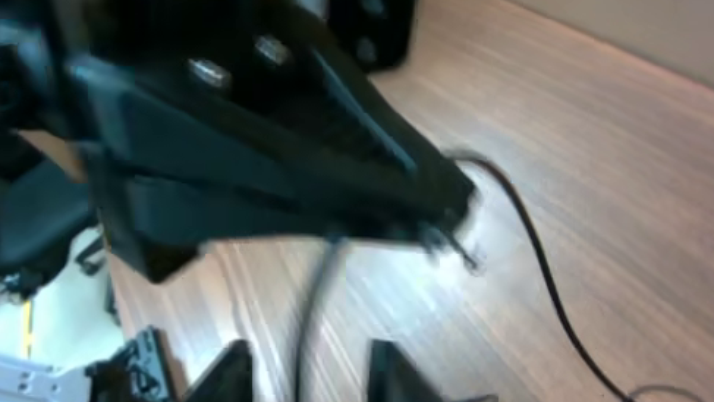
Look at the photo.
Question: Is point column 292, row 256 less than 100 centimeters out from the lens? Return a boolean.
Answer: true

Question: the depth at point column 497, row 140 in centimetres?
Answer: 64.0

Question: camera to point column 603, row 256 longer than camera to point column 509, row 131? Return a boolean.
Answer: false

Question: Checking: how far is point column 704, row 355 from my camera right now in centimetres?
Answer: 44.4

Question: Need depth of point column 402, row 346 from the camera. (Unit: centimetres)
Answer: 53.6

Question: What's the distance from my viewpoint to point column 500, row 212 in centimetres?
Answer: 58.2

